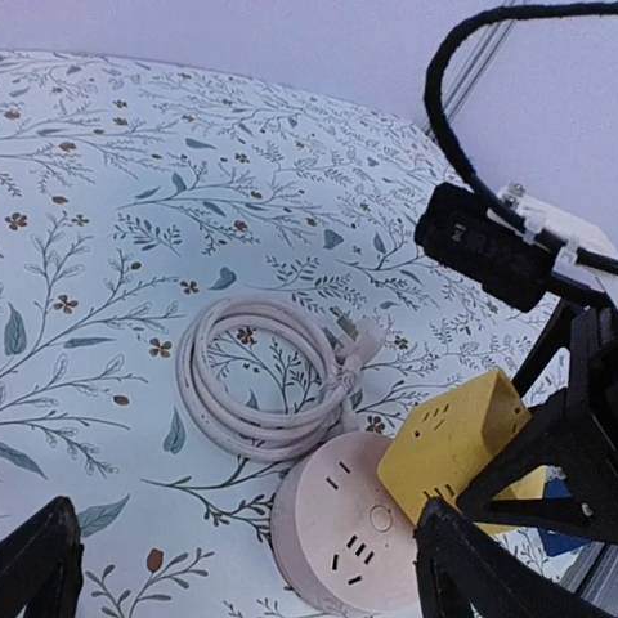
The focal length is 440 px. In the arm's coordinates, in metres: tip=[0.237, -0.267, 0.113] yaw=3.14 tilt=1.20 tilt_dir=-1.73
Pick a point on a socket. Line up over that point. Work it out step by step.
Socket: at (344, 543)
Where the gripper would land: (154, 573)
Offset right in the picture ≈ 0.082 m
Offset up in the picture ≈ 0.015 m
Picture right, in the arm's axes = (cos(yaw), sin(yaw)) = (cos(3.14), sin(3.14)) = (-1.000, 0.002)
Picture up, in the arm's axes = (-sin(yaw), cos(yaw)) = (-0.002, -1.000)
Move = offset right · picture right + offset up · picture up = 0.082 · (-1.000, 0.002) + 0.015 · (-0.002, -1.000) = (-0.082, -0.015) m
Target = tip + move = (0.237, -0.267) + (-0.082, -0.015) = (0.155, -0.282) m
Distance to move = √((-0.082)² + (-0.015)²) = 0.083 m
Lined up already (within 0.02 m)? 0.083 ≥ 0.02, so no
